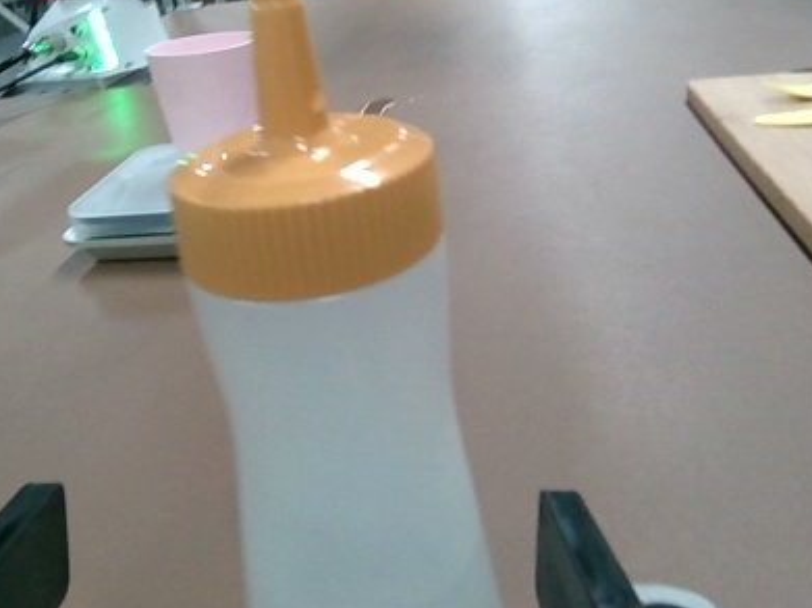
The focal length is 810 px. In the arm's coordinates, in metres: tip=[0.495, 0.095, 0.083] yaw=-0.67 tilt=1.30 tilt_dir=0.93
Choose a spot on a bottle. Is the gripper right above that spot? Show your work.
Bottle: at (341, 397)
Going straight down, the gripper lands at: (309, 505)
Error right in the image: about 0.011 m
Error up in the image: about -0.006 m, ignoring height (the point only appears above the landing spot because of the viewpoint)
Image right, in the arm's axes = (cos(yaw), sin(yaw)) = (cos(-0.67), sin(-0.67)) = (0.784, -0.621)
Image up, in the arm's axes = (-sin(yaw), cos(yaw)) = (0.621, 0.784)
Move = error right * image right + error up * image up = 0.011 * (0.784, -0.621) + (-0.006) * (0.621, 0.784) = (0.005, -0.012) m
New position = tip + move = (0.495, 0.095) + (0.005, -0.012) = (0.500, 0.083) m
Distance to move = sqrt(0.005^2 + (-0.012)^2) = 0.013 m
Lined up (within 0.02 m)? 0.013 < 0.02, so yes
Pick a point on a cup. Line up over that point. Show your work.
Cup: at (202, 86)
Going straight down, the gripper lands at: (309, 505)
Error right in the image: about -0.083 m
Error up in the image: about 0.371 m
Image right, in the arm's axes = (cos(yaw), sin(yaw)) = (cos(-0.67), sin(-0.67)) = (0.784, -0.621)
Image up, in the arm's axes = (-sin(yaw), cos(yaw)) = (0.621, 0.784)
Move = error right * image right + error up * image up = -0.083 * (0.784, -0.621) + 0.371 * (0.621, 0.784) = (0.165, 0.342) m
New position = tip + move = (0.495, 0.095) + (0.165, 0.342) = (0.660, 0.437) m
Distance to move = sqrt(0.165^2 + 0.342^2) = 0.380 m
Lined up before the move (within 0.02 m)? 0.380 >= 0.02, so no
